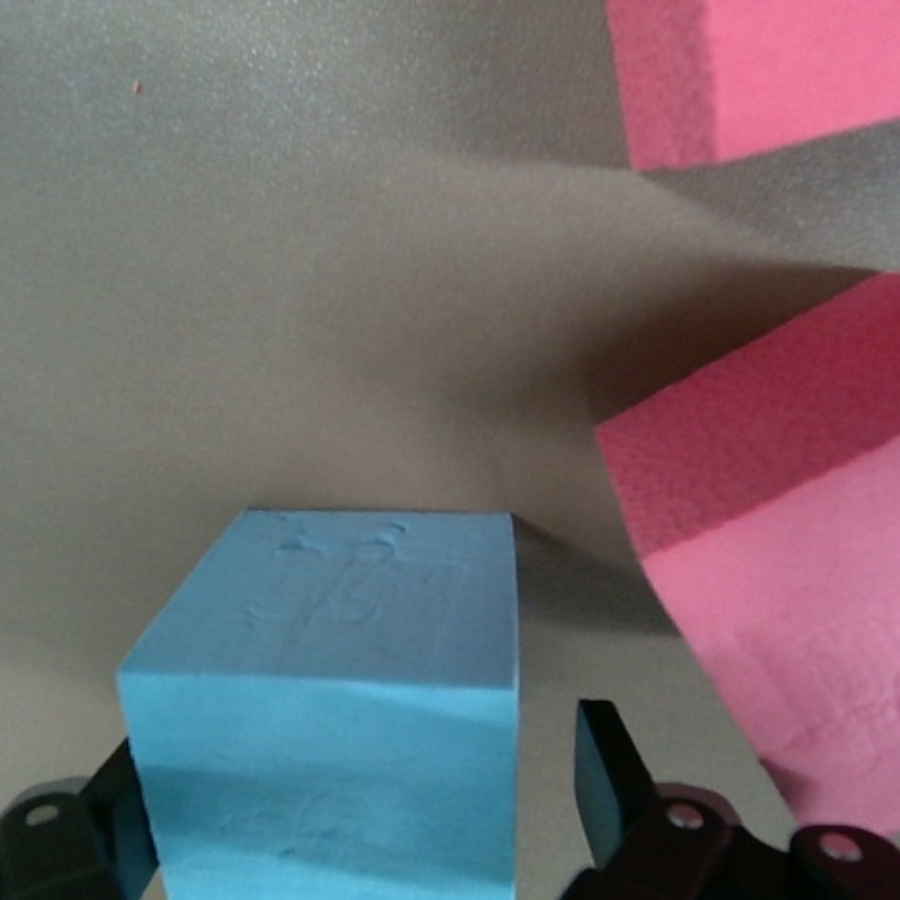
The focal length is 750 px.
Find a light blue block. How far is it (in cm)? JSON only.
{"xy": [321, 691], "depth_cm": 11.0}
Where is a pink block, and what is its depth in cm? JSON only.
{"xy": [829, 494], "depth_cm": 9.2}
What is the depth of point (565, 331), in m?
0.146
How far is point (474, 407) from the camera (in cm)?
15.3
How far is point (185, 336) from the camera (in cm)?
15.4
